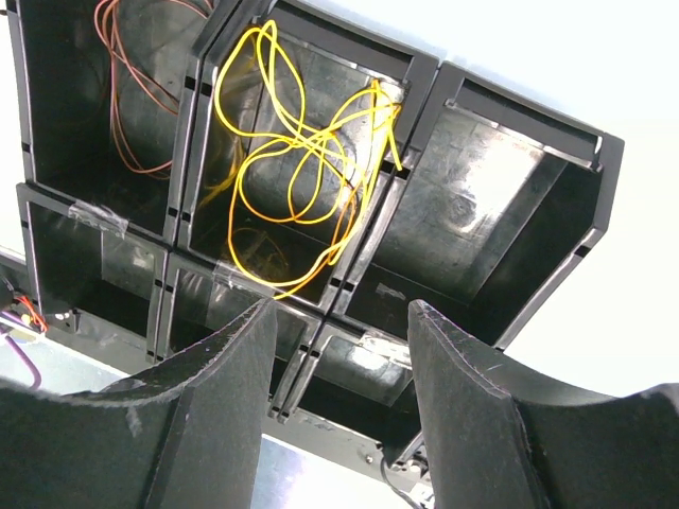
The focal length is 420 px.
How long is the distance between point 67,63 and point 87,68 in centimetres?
1.9

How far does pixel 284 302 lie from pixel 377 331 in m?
0.07

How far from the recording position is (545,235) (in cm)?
27.7

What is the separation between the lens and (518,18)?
0.25 metres

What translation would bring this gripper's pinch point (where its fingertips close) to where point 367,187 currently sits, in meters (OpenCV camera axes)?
(0.015, -0.059, 0.098)

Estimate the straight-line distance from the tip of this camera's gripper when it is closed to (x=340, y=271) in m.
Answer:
0.13

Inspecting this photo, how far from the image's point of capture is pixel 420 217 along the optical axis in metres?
0.33

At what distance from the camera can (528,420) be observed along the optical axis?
5.1cm

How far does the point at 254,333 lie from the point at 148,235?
0.740 ft

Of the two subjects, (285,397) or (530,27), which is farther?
(285,397)

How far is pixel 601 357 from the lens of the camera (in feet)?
1.20

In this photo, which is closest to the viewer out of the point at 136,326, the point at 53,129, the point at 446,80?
the point at 446,80

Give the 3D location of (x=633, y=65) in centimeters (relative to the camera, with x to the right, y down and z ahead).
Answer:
(17.9, -11.9, 25.3)

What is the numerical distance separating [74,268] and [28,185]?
11.9 cm

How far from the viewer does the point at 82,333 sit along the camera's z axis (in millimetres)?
498

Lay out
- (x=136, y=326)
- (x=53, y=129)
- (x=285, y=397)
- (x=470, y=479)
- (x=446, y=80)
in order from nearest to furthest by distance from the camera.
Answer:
(x=470, y=479), (x=446, y=80), (x=53, y=129), (x=285, y=397), (x=136, y=326)

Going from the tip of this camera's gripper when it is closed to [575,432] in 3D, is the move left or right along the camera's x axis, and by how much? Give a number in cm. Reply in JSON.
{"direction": "right", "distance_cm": 2.7}

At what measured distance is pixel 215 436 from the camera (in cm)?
8.0

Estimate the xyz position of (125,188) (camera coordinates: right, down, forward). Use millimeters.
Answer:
(-173, -55, 327)

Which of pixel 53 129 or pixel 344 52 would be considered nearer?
pixel 344 52

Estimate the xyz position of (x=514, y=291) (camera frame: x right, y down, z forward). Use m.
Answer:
(0.119, 0.024, 0.289)

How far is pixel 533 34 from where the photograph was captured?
0.26m

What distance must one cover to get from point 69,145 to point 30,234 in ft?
0.25

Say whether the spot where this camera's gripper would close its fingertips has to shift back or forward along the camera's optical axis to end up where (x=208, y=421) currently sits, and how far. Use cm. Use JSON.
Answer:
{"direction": "back", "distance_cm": 7.4}

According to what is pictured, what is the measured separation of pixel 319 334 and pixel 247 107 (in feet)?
0.56

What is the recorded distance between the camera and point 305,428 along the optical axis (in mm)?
500
